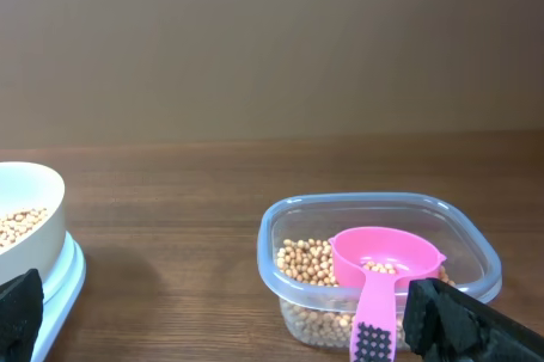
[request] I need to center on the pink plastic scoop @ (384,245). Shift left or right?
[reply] right
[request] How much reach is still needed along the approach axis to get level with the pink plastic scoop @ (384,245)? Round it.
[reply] 18 cm
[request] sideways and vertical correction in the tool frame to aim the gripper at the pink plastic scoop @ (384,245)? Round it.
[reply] right by 12 cm; down by 12 cm
